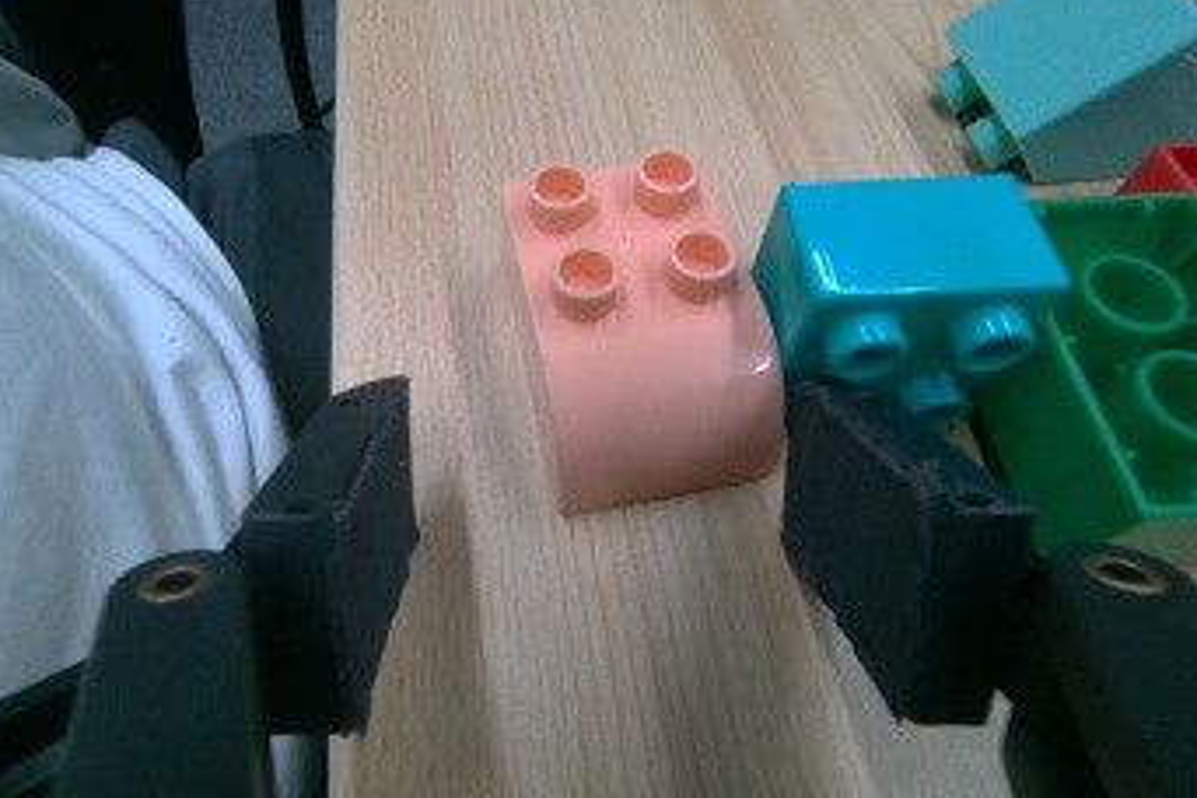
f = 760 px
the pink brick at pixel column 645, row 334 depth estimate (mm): 101
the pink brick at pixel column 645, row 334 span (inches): 2.0
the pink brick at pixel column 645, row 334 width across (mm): 31
